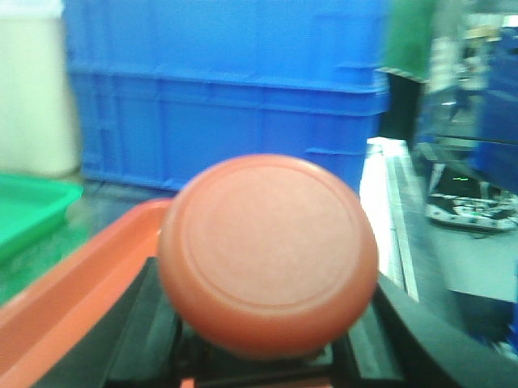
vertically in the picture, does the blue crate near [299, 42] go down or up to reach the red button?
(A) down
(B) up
(A) down

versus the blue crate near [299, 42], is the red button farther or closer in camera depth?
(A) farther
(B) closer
(B) closer

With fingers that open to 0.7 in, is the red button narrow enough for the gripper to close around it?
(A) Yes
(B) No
(B) No

